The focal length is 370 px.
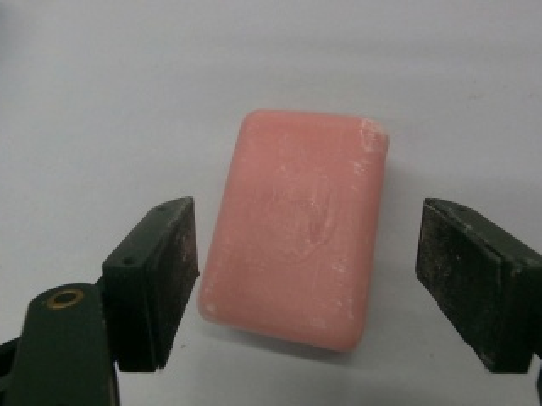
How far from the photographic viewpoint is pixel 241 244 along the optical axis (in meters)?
0.117

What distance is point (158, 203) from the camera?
0.524 feet

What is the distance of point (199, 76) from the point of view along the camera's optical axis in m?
0.176

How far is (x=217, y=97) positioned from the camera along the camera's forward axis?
0.560 ft

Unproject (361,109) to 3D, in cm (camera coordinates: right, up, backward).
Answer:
(3.9, 4.0, -15.6)

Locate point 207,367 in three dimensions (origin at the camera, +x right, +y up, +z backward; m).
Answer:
(-0.023, -0.061, -0.136)

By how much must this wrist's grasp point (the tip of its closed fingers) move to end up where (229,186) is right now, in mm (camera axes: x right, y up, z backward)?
(-25, 12, -13)

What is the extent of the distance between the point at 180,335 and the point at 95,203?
0.232ft

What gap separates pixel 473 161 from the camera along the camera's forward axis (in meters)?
0.141

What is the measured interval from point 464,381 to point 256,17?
6.99 inches

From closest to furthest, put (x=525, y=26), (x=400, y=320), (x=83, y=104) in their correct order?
(x=400, y=320)
(x=525, y=26)
(x=83, y=104)

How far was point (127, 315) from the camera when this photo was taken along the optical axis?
68mm

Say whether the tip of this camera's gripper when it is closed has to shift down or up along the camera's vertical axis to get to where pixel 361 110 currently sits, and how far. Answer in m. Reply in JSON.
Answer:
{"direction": "up", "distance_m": 0.046}

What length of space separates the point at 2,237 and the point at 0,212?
1.3cm

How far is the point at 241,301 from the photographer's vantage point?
113 millimetres

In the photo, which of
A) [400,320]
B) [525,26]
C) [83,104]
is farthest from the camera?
[83,104]

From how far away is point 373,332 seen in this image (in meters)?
0.130

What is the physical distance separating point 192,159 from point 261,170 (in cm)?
5.1

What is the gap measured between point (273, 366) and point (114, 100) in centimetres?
14.2

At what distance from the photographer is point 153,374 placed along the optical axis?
5.46 inches

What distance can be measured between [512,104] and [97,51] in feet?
0.649

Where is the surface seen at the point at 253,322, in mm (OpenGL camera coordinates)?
(-5, -37, -113)

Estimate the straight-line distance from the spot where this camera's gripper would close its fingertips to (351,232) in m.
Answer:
0.014

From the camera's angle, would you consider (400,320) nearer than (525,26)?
Yes

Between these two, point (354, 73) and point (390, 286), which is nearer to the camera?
point (390, 286)

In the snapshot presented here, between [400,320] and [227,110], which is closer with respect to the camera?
[400,320]

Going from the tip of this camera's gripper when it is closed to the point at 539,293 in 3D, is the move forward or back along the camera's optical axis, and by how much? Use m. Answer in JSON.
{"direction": "back", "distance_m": 0.048}
